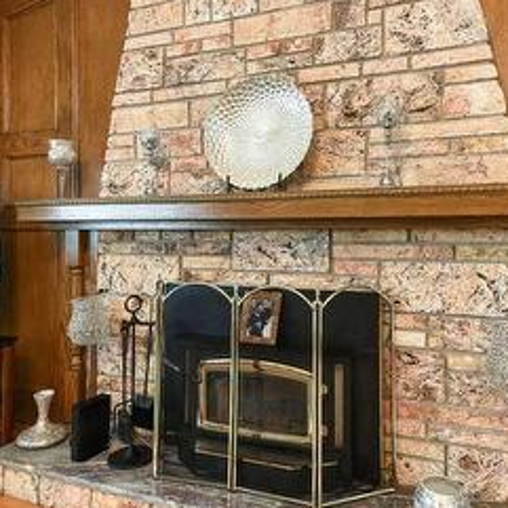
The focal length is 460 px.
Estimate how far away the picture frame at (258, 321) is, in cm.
178.7
